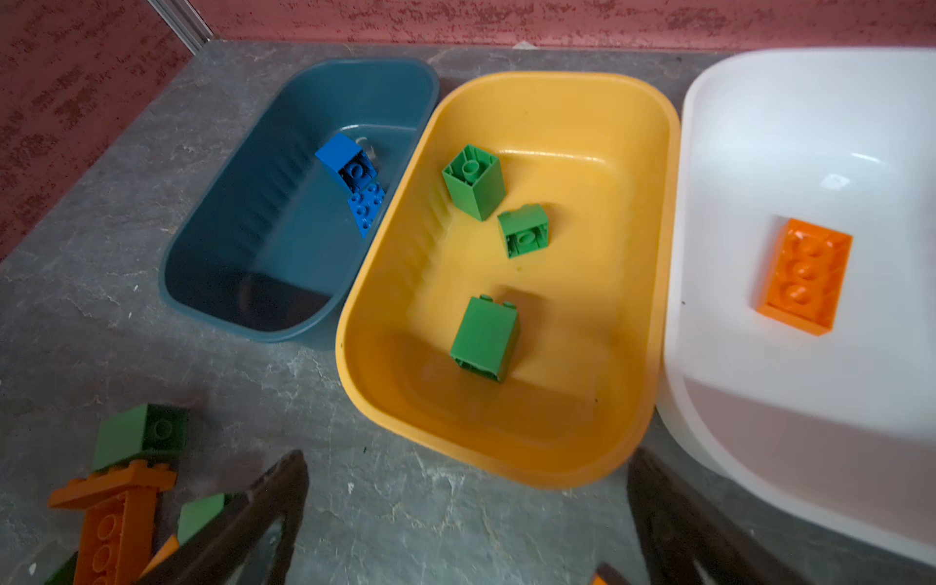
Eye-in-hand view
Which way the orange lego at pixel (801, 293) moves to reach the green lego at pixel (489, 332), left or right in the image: left.
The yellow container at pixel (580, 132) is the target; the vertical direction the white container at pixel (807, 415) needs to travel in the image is up.
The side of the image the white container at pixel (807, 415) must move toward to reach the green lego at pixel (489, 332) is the left.
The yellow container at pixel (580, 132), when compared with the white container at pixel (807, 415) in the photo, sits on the left.
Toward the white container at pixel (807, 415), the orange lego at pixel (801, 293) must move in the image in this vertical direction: down.
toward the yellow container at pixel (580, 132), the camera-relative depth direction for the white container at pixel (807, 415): farther
